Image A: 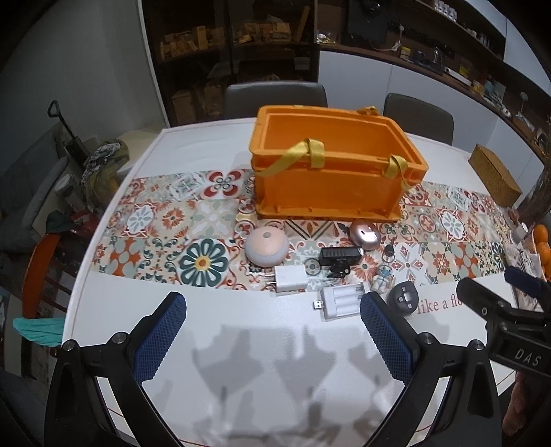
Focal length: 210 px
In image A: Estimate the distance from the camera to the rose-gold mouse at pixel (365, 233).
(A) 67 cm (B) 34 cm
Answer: B
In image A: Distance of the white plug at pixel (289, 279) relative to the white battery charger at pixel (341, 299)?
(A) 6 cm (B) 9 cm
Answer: B
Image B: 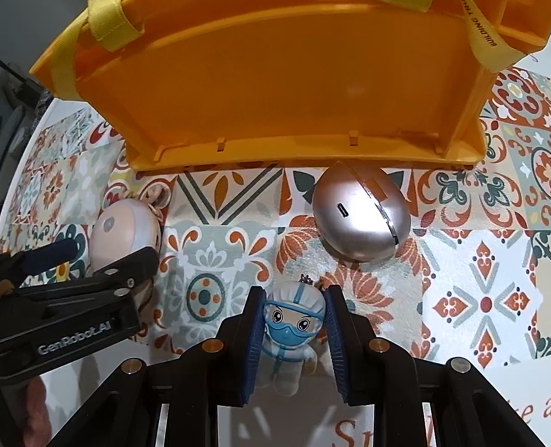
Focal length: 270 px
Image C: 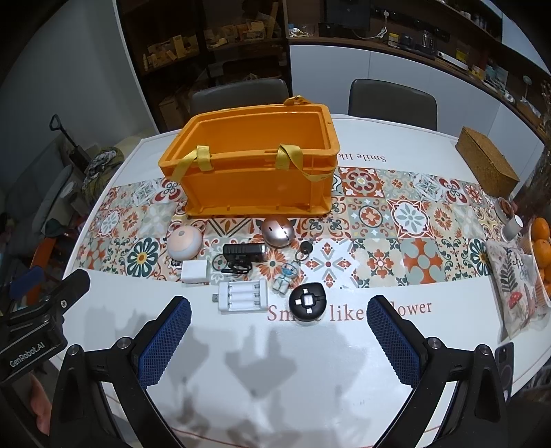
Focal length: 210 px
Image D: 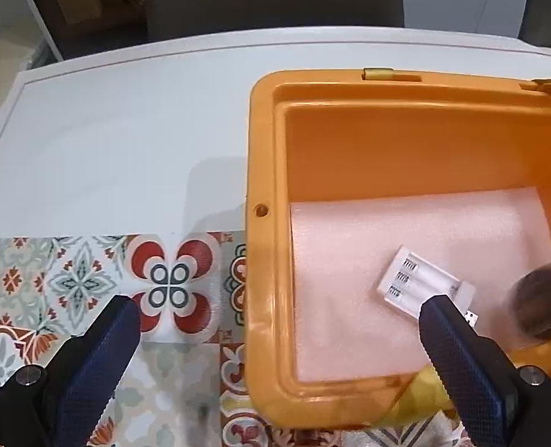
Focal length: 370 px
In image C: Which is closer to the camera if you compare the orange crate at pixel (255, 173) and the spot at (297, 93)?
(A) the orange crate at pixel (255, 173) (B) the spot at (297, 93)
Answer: A
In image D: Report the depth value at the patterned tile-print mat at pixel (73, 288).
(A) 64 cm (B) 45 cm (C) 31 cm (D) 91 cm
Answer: C
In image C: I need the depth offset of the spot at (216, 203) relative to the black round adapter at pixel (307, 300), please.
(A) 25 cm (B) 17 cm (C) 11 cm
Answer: C
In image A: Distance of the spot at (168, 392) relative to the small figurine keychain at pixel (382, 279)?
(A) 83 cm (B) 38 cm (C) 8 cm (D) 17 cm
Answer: B
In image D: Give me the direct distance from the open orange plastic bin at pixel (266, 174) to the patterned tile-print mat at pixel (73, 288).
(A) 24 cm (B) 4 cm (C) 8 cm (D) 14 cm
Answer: A
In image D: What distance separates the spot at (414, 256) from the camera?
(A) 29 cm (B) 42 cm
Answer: A
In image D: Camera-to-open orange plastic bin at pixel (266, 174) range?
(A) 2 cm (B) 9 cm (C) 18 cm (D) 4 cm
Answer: C
